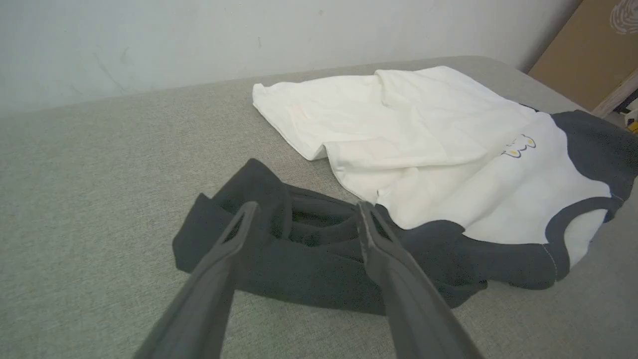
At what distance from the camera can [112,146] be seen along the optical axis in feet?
0.751

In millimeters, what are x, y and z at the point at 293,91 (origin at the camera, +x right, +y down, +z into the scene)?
(-29, -102, 303)

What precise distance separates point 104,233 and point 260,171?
0.120 meters

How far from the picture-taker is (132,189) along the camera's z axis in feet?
0.645

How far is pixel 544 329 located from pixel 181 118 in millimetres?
379

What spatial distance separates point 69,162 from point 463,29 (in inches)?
33.81

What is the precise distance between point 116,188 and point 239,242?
7.19 inches

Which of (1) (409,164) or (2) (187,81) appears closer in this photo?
(1) (409,164)

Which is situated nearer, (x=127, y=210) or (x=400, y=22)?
(x=127, y=210)

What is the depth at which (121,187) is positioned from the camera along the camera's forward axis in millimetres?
197

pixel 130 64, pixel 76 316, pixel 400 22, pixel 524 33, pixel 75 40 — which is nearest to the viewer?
pixel 76 316

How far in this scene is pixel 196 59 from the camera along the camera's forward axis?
1.425 ft

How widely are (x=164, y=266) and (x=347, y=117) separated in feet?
0.743

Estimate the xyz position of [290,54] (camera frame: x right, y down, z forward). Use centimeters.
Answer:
(-5.4, -24.8, 50.0)

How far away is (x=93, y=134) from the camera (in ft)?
0.791

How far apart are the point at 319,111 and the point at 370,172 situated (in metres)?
0.105

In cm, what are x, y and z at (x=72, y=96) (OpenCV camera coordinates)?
(-40.6, -13.0, 38.8)

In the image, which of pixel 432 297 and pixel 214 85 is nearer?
pixel 432 297

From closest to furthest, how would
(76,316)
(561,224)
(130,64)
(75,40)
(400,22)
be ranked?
(76,316) < (561,224) < (75,40) < (130,64) < (400,22)

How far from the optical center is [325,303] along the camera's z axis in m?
0.149

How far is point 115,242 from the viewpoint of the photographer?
0.544 ft

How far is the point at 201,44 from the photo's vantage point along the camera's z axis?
0.419 meters

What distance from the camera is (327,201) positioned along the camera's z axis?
0.644 feet
